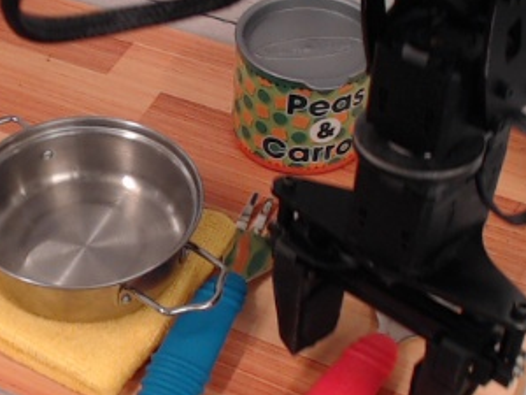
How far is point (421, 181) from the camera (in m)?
0.32
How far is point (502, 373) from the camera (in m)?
0.34
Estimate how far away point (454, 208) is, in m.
0.34
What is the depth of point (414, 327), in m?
0.36
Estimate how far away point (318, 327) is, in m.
0.41
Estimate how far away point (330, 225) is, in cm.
36.6
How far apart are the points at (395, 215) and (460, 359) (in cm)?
5.1
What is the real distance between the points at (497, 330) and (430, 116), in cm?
8.2
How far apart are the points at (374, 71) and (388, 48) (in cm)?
1.0
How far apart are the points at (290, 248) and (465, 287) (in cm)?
6.4
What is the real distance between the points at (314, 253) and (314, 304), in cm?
2.5
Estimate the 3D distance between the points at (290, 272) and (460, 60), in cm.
11.2
